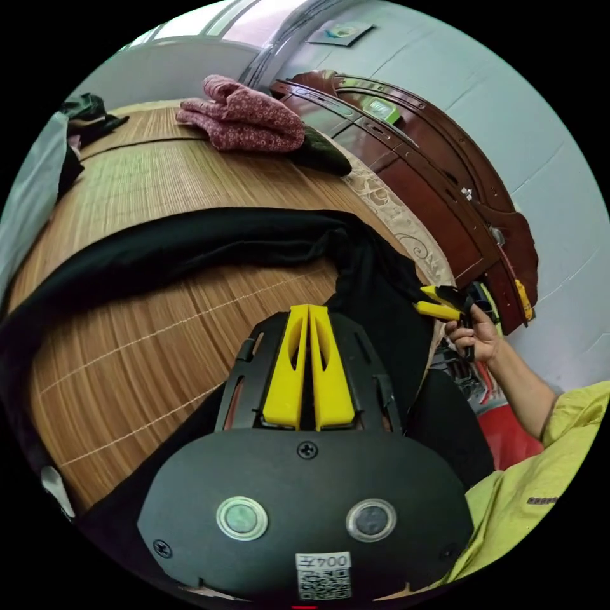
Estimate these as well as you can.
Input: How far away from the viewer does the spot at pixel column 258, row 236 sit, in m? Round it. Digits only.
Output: 0.23
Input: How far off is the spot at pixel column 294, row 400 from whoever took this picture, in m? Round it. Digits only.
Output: 0.07
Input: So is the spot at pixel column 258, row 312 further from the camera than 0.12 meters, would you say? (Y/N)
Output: Y
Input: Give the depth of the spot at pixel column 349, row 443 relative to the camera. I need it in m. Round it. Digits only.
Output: 0.05
